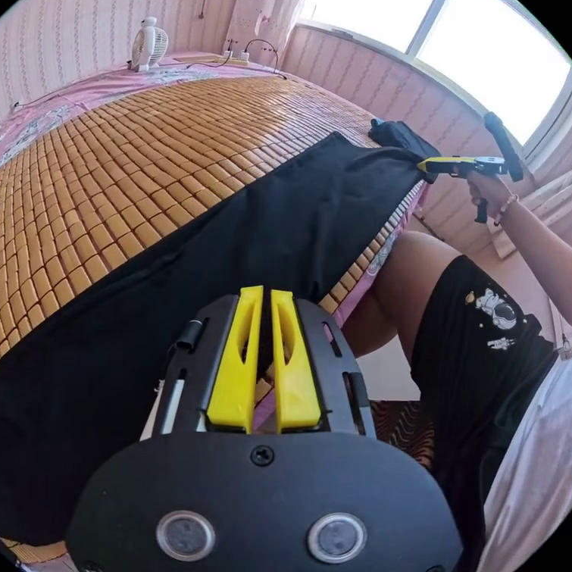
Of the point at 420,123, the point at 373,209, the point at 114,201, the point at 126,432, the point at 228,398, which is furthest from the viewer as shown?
the point at 420,123

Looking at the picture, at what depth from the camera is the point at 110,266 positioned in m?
0.179

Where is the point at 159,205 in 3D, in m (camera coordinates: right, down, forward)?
(-0.160, -0.103, 0.231)

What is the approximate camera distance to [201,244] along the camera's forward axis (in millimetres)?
217

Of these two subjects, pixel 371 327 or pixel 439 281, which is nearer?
pixel 439 281

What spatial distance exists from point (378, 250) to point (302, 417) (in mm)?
299

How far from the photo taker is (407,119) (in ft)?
3.231

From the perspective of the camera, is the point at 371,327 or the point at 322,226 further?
the point at 371,327

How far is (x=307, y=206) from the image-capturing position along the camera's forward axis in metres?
0.290

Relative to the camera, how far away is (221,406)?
61mm

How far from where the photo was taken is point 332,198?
1.043ft

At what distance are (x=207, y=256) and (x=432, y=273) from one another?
317 mm

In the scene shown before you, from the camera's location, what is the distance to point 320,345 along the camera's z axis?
8.6 centimetres

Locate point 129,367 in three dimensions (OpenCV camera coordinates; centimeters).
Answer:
(-13.5, 7.1, 14.6)

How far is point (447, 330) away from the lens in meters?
0.239

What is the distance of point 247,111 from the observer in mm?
421

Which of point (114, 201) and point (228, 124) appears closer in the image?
point (114, 201)

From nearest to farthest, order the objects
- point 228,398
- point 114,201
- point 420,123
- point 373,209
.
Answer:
point 228,398, point 114,201, point 373,209, point 420,123

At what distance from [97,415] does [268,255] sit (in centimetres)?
23.5

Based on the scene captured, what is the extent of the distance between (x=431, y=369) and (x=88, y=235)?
483mm

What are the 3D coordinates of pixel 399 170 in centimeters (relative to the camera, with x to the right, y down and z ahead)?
(30.3, -30.3, 47.1)

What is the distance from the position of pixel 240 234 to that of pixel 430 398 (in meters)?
0.345

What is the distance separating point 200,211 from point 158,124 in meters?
0.301
